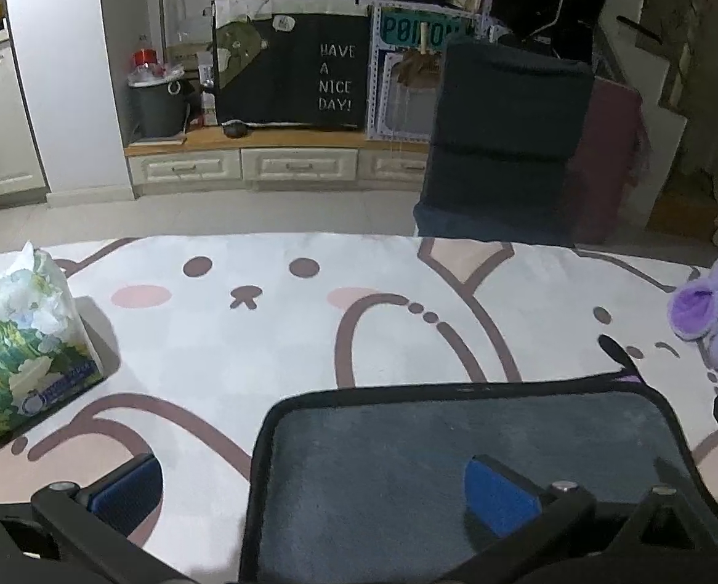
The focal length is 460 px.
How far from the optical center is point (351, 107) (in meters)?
1.812

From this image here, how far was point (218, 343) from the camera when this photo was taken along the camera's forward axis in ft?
0.989

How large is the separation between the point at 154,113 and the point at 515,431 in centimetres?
192.0

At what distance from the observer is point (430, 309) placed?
1.137ft

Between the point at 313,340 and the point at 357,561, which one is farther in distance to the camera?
the point at 313,340

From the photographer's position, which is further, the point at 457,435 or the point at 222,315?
the point at 222,315

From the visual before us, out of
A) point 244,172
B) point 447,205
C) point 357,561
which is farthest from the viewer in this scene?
point 244,172

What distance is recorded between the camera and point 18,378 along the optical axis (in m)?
0.209

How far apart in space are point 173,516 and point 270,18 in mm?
1801

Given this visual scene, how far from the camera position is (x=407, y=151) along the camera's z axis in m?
1.877

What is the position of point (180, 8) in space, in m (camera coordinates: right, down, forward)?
(-0.780, -1.365, 1.749)

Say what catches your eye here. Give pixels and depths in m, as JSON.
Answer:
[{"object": "grey towel", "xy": [414, 450], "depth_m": 0.244}, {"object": "dark chair", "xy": [506, 148], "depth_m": 0.999}]

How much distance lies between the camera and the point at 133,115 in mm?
1726

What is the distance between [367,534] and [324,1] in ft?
5.905

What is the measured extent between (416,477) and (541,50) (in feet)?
6.009

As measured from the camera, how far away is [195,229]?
1717 millimetres

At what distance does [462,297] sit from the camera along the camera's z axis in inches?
14.24

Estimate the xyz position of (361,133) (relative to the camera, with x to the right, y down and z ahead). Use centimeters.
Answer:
(1.9, -67.8, 188.7)
